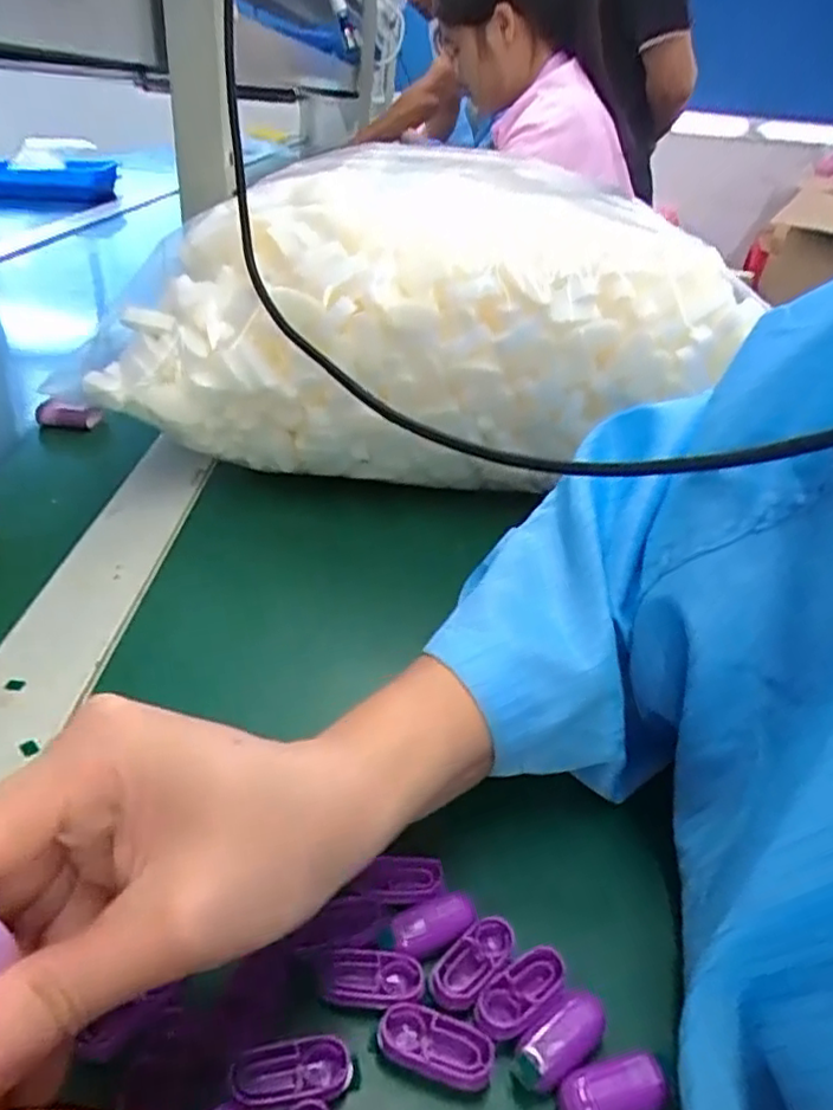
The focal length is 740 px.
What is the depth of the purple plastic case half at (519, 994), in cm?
23.4
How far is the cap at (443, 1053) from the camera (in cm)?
21.9
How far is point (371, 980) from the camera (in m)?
0.231
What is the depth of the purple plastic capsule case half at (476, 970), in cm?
23.9
